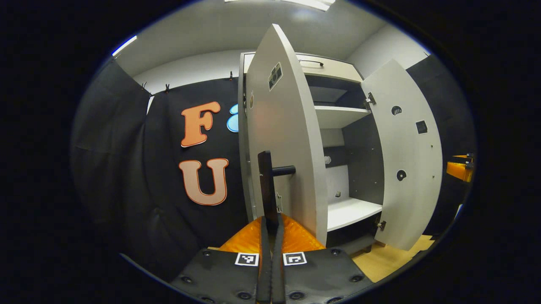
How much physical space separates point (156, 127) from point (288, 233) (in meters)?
0.49

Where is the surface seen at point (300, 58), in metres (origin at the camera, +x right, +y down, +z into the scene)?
(0.060, -0.210, 0.195)

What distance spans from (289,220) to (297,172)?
5.6 cm

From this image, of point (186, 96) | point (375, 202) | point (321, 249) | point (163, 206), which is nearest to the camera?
point (321, 249)

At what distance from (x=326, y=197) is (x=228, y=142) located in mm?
316

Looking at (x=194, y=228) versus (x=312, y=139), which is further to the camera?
(x=194, y=228)

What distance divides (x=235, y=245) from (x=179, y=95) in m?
0.53

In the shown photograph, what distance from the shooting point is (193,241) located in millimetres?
311

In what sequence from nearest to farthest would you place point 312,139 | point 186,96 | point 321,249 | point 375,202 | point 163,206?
1. point 321,249
2. point 312,139
3. point 375,202
4. point 163,206
5. point 186,96

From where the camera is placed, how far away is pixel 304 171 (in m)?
0.11

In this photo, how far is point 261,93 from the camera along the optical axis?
0.532 feet

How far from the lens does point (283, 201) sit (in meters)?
0.14

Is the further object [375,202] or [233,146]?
[233,146]

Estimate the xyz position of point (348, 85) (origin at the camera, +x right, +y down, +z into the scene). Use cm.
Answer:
(16.6, -16.5, 21.6)

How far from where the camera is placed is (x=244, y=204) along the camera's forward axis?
342 mm

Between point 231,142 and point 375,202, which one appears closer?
point 375,202

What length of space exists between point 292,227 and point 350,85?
305mm

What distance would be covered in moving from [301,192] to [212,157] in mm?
301

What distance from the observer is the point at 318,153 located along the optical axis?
99 mm

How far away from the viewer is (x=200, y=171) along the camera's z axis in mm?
336

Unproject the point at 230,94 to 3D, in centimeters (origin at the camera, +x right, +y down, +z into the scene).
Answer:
(-12.9, -22.2, 39.3)

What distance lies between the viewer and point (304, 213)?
107 millimetres

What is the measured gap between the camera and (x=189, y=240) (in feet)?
1.01
